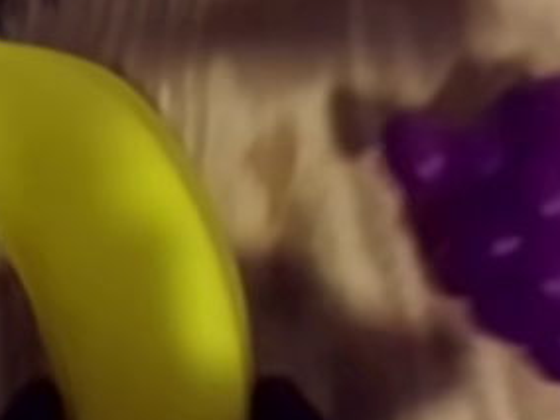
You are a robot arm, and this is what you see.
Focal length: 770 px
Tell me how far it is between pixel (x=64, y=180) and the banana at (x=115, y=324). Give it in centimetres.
2.5
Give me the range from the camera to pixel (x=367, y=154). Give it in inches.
6.9
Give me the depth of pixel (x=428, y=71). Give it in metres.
0.175
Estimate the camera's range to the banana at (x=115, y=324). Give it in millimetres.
122
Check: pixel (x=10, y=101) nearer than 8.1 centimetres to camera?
no
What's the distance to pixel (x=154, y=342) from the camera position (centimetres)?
12.2
